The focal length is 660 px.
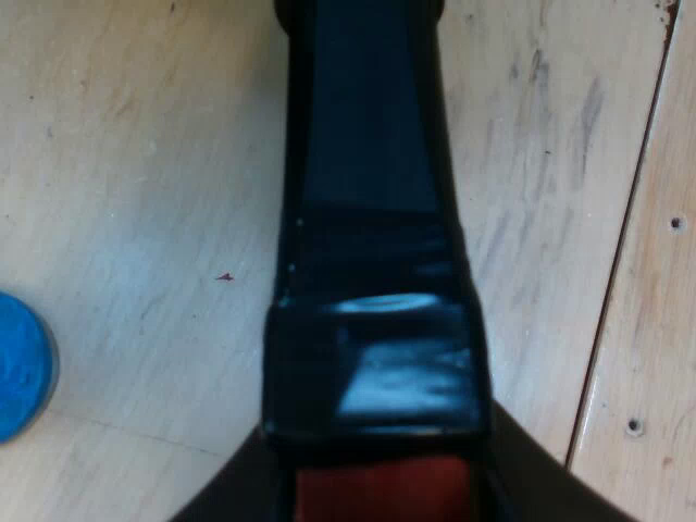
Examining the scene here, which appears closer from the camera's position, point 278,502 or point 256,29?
point 278,502

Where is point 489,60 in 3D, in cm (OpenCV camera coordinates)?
(4.8, -7.9, 24.0)

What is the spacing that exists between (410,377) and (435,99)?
0.037 meters

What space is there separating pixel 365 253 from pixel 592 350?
15.9 centimetres

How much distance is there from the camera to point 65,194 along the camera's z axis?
8.90 inches

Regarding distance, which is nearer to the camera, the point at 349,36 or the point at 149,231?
the point at 349,36

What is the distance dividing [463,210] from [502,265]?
2.3 centimetres

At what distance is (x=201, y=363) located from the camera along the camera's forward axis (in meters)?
0.214

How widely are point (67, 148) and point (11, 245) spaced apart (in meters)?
0.038

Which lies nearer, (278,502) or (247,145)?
(278,502)

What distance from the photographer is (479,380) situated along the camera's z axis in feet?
0.247

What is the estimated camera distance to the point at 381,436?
0.072 meters

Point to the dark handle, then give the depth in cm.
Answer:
[370,218], 7.9 cm

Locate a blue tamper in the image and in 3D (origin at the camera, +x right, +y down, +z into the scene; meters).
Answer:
(16, 370), at (-0.101, 0.027, 0.198)

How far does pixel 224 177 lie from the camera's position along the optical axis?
228mm

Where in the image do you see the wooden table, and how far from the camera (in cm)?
(131,163), 22.9 cm

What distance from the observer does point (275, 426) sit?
73 mm

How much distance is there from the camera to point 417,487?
7.4 centimetres

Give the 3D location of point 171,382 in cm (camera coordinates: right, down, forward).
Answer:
(-5.9, 3.3, 21.2)

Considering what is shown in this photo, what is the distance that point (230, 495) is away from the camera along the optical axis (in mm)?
79
